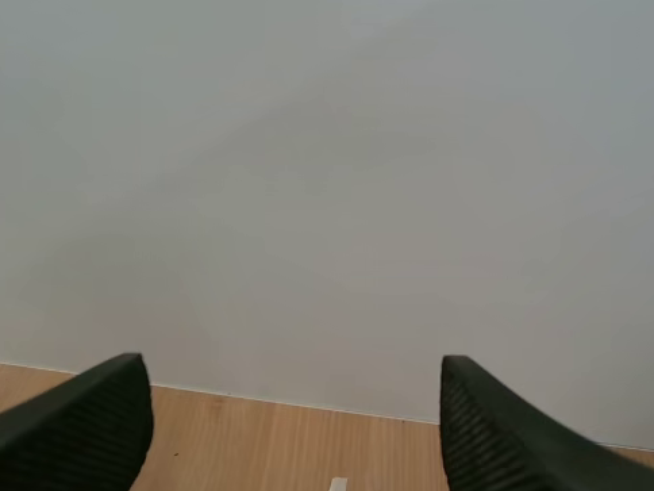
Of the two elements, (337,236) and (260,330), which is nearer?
(337,236)

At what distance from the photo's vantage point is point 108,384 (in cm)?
9.8

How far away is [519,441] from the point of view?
2.78 inches

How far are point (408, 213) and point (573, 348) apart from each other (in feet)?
0.544

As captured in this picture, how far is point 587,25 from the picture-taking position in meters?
0.226

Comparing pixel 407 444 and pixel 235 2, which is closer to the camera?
pixel 235 2

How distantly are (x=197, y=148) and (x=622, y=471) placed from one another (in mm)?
278

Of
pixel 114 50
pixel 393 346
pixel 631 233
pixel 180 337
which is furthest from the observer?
pixel 180 337

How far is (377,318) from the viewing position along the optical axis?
1.225 feet

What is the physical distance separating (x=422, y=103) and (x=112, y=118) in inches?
6.79

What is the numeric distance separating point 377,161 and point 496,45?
0.086 m

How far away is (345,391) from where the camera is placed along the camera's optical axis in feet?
1.431

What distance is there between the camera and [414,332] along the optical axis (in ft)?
1.238

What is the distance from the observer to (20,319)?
1.435ft

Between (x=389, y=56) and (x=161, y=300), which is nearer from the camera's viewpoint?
(x=389, y=56)

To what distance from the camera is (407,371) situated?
407mm

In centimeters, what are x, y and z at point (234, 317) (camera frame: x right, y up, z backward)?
(-6.9, -5.3, -39.6)

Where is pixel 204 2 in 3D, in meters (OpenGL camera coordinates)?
(-0.058, 0.115, -0.248)

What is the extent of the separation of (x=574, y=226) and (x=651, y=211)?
0.135 feet

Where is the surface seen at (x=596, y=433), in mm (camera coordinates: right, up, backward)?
(225, -157, -425)

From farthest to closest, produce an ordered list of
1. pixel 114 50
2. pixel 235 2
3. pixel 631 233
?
pixel 631 233
pixel 114 50
pixel 235 2

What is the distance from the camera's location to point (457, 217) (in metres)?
0.306

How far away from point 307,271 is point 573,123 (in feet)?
0.609
